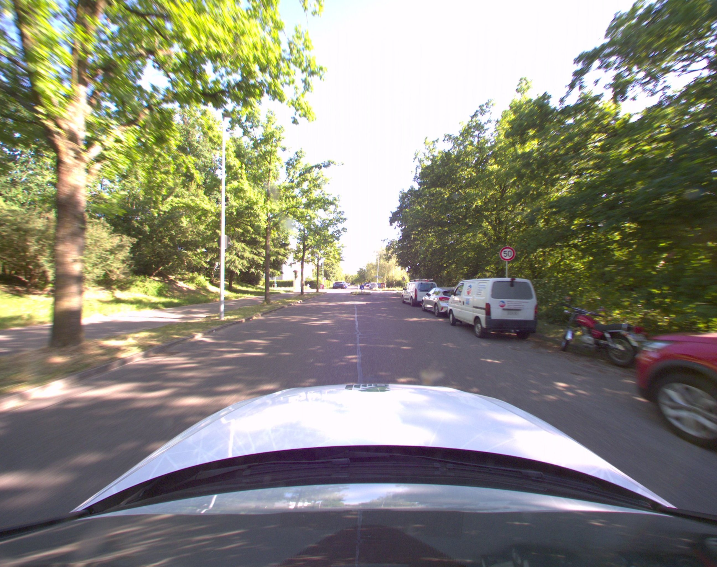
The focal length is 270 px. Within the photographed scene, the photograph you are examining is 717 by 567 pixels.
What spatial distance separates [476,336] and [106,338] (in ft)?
33.2

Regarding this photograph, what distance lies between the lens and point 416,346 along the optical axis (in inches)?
256

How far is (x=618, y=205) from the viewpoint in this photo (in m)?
6.22

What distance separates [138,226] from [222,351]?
62.5 feet

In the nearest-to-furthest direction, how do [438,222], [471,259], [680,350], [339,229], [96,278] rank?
[680,350] → [96,278] → [471,259] → [438,222] → [339,229]

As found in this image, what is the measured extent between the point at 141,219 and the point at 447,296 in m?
20.0

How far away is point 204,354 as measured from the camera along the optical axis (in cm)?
620

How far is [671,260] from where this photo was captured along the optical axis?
6.04 m

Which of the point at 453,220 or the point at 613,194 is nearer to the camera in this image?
the point at 613,194

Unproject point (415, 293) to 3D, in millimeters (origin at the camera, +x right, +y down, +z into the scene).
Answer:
(3570, 787, 18377)

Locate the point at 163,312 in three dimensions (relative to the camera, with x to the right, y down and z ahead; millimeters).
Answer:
(-9753, 1494, 13084)

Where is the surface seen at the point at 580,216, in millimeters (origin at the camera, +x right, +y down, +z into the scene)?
(6081, -1807, 7508)

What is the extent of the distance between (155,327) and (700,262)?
14.8 metres

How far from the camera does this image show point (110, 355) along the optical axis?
553 cm

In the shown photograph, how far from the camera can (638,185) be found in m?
5.01

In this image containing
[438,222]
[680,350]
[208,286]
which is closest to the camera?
[680,350]

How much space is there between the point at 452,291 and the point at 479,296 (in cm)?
262

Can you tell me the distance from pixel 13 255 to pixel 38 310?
272cm

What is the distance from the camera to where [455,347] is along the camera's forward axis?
6.52 metres

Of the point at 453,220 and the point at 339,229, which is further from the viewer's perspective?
the point at 339,229

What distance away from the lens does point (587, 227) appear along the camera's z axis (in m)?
7.34

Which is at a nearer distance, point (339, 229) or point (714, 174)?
point (714, 174)

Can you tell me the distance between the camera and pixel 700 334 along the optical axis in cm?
281
